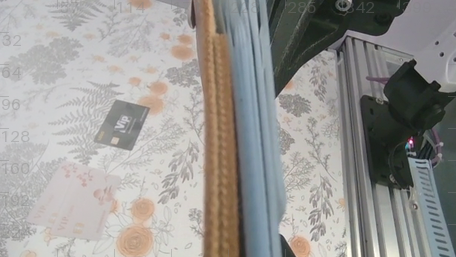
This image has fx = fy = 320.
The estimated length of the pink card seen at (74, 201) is eight centimetres.
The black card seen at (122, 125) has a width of five centimetres.
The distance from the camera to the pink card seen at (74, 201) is thirty-eight centimetres.
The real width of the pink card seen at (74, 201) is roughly five centimetres.
